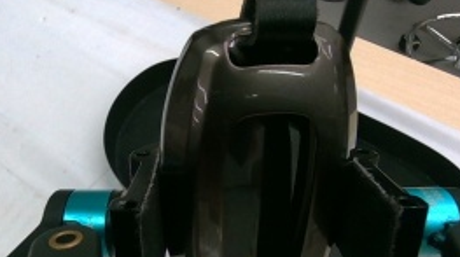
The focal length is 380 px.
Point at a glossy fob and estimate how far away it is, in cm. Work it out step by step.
Pixel: (259, 111)
Edge pixels: (161, 163), (339, 174)
Apparent size = √((339 - 161)² + (174 - 163)²) = 178 px
Real size ≈ 4.0 cm
Distance from the camera = focal length × real size / apparent size = 380 × 4.0 / 178 = 8.5 cm
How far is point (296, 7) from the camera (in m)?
0.07
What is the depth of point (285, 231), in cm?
9.1
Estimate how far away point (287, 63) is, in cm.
8.0
